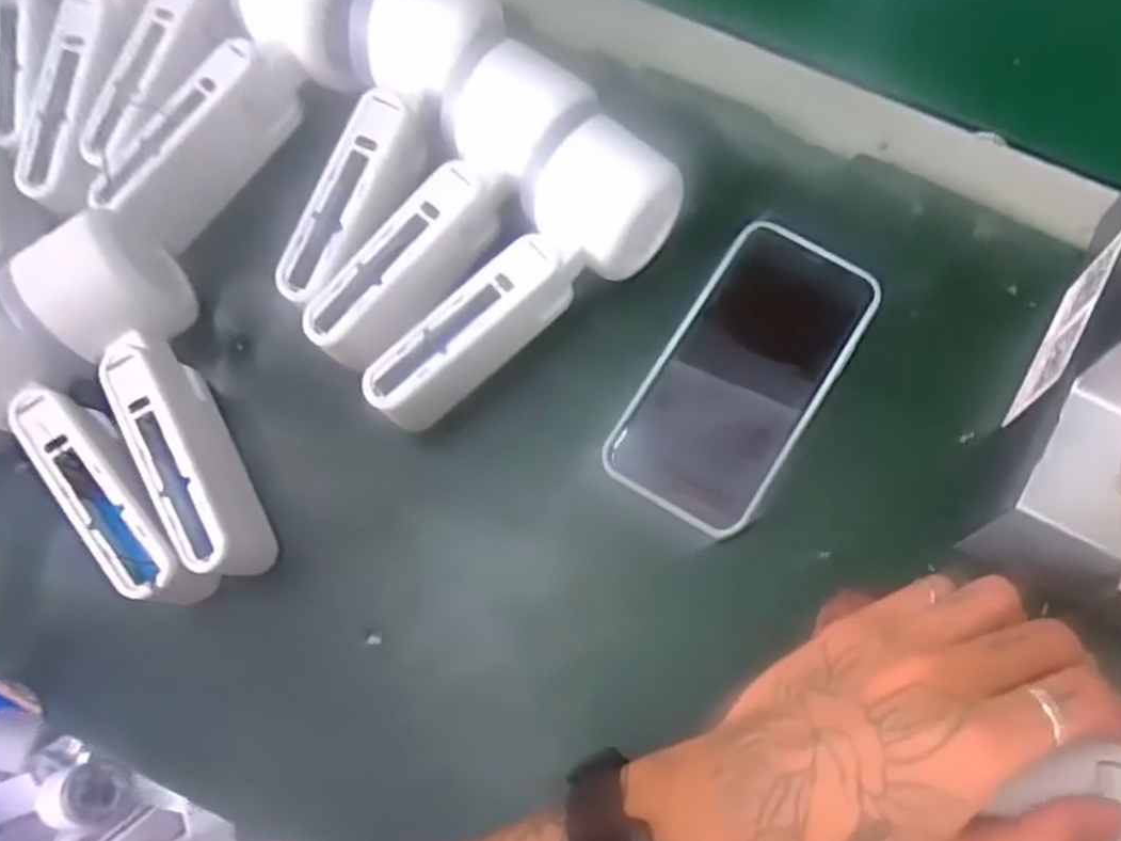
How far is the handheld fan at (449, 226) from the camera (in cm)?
38.2
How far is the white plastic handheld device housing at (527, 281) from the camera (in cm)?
36.6
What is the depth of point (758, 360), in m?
0.382
